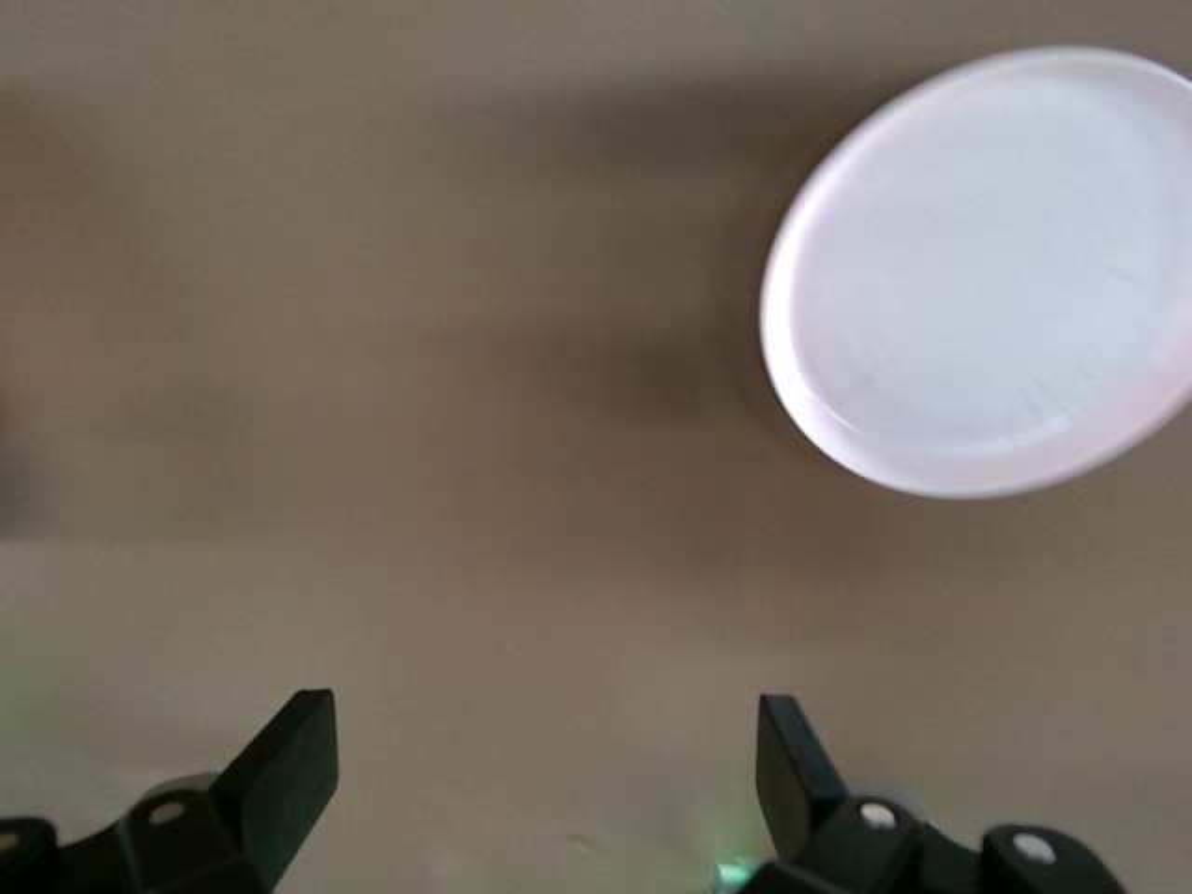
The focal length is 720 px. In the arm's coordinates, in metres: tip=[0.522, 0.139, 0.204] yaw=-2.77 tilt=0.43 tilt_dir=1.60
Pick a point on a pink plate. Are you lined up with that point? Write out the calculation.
Pink plate: pixel (976, 269)
Going straight down, the gripper lands at: (639, 359)
Offset right in the picture ~ 0.142 m
Offset up in the picture ~ 0.050 m
Picture right, in the arm's axes = (cos(yaw), sin(yaw)) = (cos(-2.77), sin(-2.77)) = (-0.932, -0.363)
Picture up, in the arm's axes = (-sin(yaw), cos(yaw)) = (0.363, -0.932)
Move = offset right * picture right + offset up * picture up = 0.142 * (-0.932, -0.363) + 0.050 * (0.363, -0.932) = (-0.114, -0.098) m
New position = tip + move = (0.522, 0.139) + (-0.114, -0.098) = (0.408, 0.041) m
Distance to move = sqrt((-0.114)**2 + (-0.098)**2) = 0.150 m
Lined up (within 0.02 m)? 0.150 >= 0.02, so no
